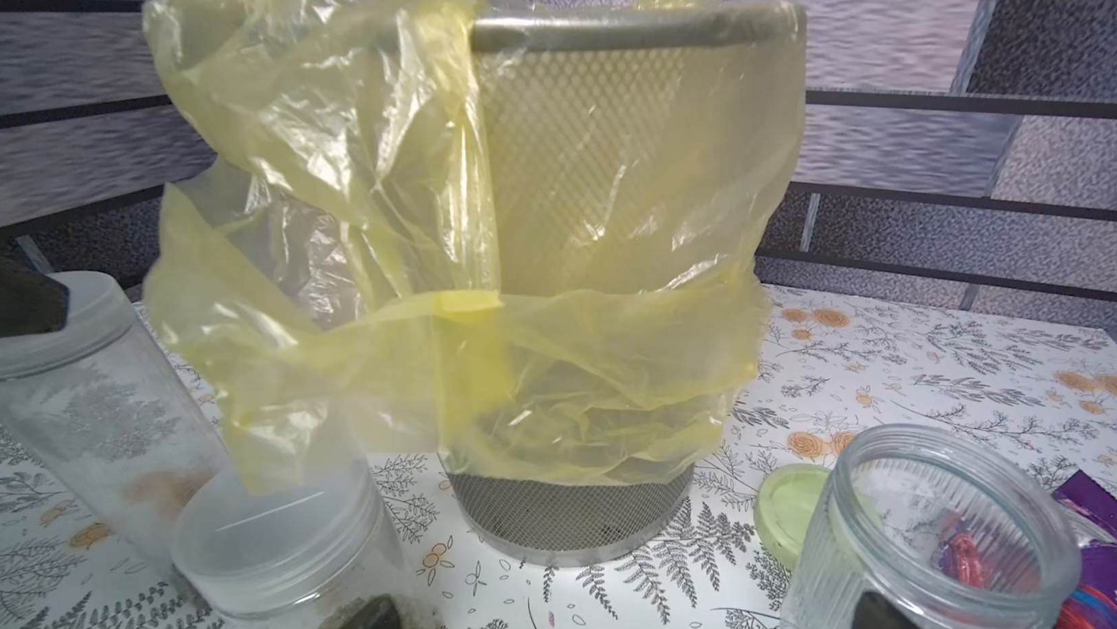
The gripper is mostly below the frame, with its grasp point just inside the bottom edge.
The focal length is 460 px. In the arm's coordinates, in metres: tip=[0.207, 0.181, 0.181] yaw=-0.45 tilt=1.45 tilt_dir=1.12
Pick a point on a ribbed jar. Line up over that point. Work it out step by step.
Ribbed jar: pixel (928, 585)
Going straight down, the gripper lands: below the picture
Error right in the picture ≈ 0.102 m
Error up in the picture ≈ 0.038 m
Picture right, in the arm's axes = (cos(yaw), sin(yaw)) = (cos(-0.45), sin(-0.45)) = (0.900, -0.435)
Picture up, in the arm's axes = (-sin(yaw), cos(yaw)) = (0.435, 0.900)
Move = error right · picture right + error up · picture up = 0.102 · (0.900, -0.435) + 0.038 · (0.435, 0.900) = (0.108, -0.010) m
New position = tip + move = (0.207, 0.181) + (0.108, -0.010) = (0.315, 0.171) m
Distance to move = √(0.108² + (-0.010)²) = 0.108 m
Lined up already (within 0.02 m)? 0.108 ≥ 0.02, so no
